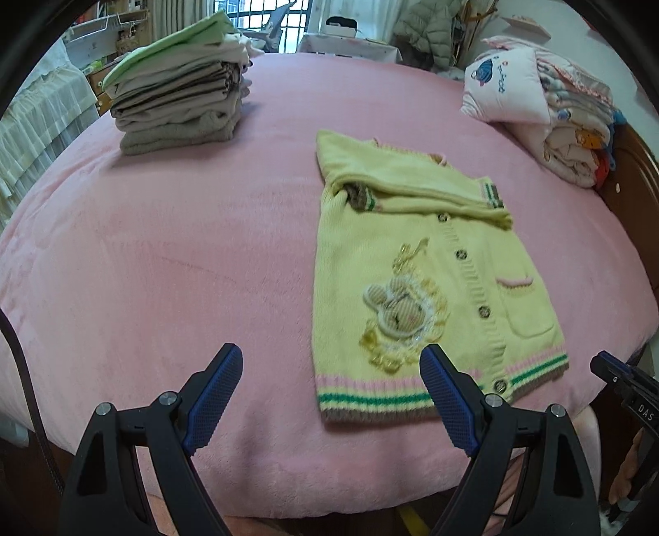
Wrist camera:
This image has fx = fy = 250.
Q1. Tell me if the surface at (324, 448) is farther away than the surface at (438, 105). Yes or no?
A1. No.

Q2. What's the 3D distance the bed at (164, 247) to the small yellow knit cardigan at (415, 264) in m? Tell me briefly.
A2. Looks like 0.255m.

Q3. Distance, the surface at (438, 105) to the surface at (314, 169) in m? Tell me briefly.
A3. Estimated: 0.707m.

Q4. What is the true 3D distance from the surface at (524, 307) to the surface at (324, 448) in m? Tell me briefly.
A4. Approximately 0.257m.

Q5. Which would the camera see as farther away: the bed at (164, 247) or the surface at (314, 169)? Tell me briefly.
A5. My answer is the surface at (314, 169).

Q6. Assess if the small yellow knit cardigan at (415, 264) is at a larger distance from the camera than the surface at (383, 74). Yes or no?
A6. No.

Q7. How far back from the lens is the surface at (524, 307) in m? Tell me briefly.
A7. Estimated at 0.226m.

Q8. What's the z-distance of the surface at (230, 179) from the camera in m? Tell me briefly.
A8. It's roughly 0.294m from the lens.

